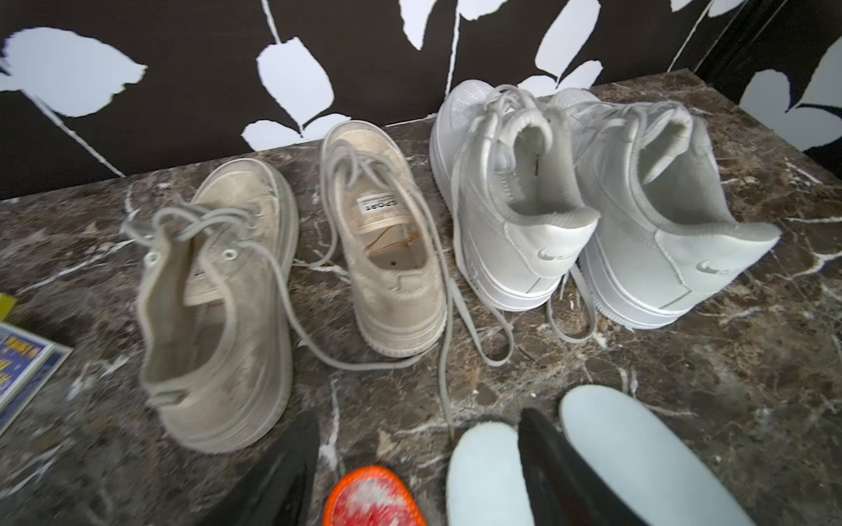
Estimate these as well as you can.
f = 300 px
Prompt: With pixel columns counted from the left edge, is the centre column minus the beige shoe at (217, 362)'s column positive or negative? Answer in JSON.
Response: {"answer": "positive"}

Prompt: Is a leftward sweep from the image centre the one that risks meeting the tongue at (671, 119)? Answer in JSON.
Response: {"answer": "no"}

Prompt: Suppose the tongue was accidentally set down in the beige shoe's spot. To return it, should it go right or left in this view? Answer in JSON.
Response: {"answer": "right"}

